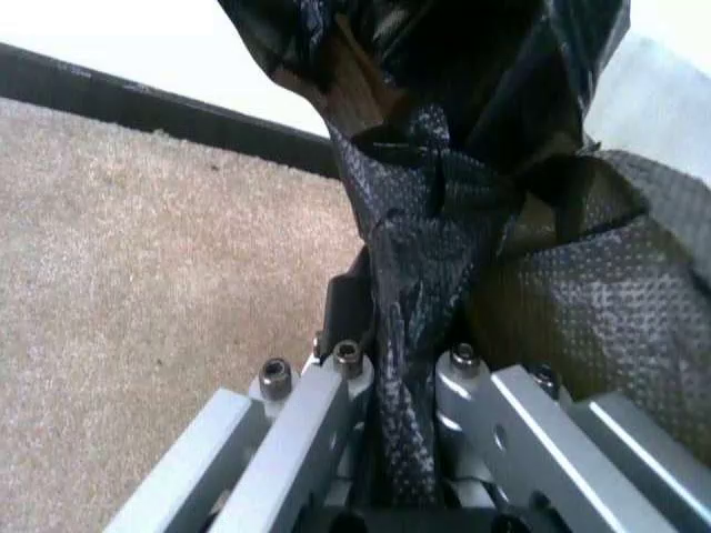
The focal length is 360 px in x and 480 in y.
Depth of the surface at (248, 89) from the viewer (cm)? 46.2
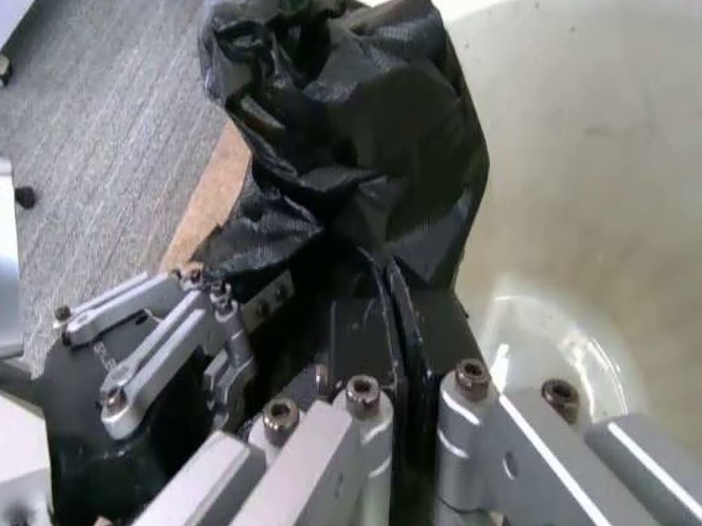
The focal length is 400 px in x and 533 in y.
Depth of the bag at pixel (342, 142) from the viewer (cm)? 12.2
